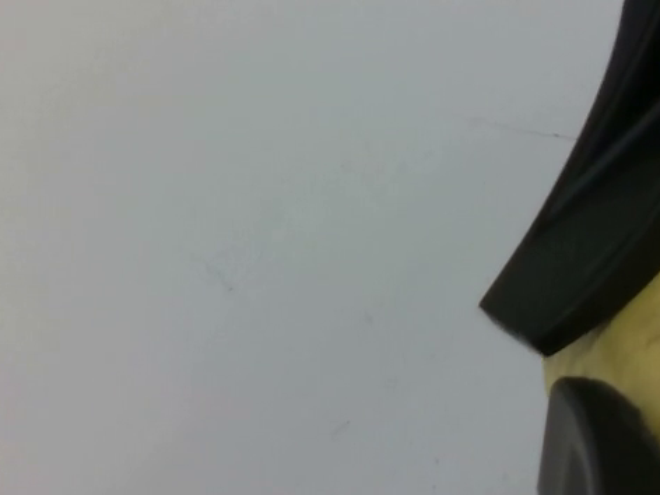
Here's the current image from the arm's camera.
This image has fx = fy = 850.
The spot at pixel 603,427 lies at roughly 0.100 m from the camera.
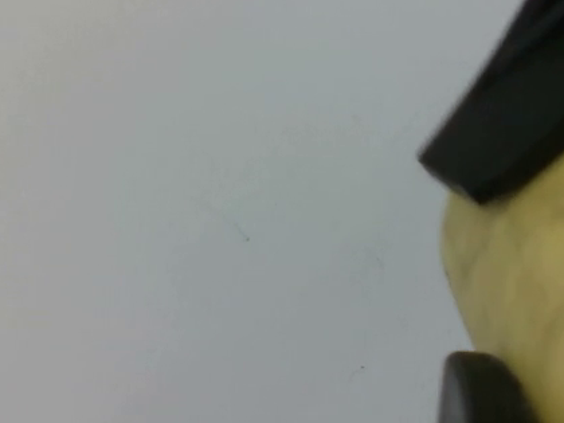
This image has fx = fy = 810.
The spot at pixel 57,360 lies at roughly 0.454 m from the camera.
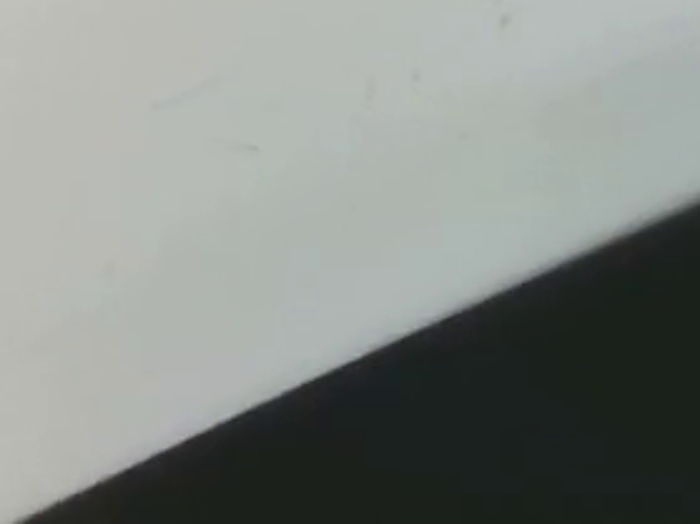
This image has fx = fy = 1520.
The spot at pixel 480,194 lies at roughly 0.652 m from the camera.
